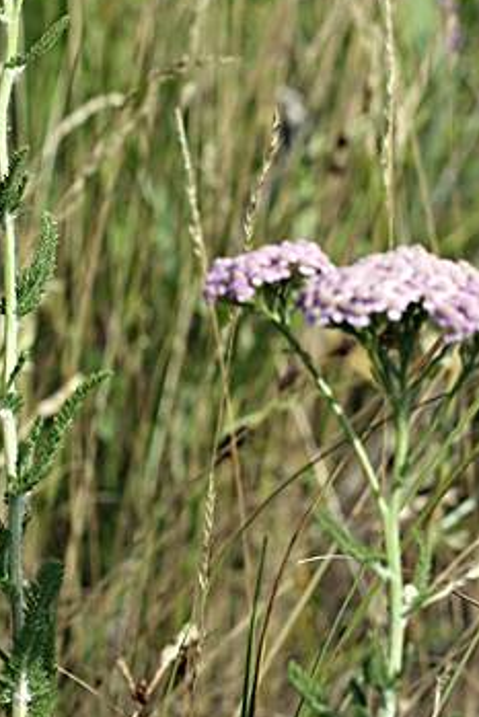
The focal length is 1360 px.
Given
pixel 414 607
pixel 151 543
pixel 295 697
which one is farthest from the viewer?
pixel 295 697

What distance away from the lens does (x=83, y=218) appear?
2250 mm

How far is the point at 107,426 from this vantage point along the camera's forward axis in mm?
2178

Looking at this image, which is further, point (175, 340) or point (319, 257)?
point (175, 340)

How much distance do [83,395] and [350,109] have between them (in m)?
1.34

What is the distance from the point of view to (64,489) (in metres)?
2.24

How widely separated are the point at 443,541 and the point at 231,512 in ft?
1.02

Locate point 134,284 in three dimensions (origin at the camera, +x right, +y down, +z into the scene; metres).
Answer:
(-0.16, -0.11, 2.05)

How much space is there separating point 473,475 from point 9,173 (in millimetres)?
1131

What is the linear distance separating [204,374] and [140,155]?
1.15 ft

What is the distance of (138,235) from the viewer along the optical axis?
2.23m

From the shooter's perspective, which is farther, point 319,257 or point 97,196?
point 97,196

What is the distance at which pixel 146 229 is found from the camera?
2.17 metres

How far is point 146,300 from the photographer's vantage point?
7.37 feet

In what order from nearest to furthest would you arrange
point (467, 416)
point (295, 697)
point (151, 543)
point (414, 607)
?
point (414, 607), point (467, 416), point (151, 543), point (295, 697)

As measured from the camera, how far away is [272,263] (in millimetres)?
999

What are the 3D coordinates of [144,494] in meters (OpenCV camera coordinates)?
(-0.13, 0.19, 1.91)

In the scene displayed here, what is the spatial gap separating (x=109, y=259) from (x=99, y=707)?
28.8 inches

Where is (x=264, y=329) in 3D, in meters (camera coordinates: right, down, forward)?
(0.04, -0.05, 2.14)

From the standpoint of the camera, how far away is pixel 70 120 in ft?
6.07

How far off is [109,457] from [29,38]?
929 millimetres

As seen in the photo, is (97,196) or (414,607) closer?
(414,607)

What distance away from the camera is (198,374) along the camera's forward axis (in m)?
2.12
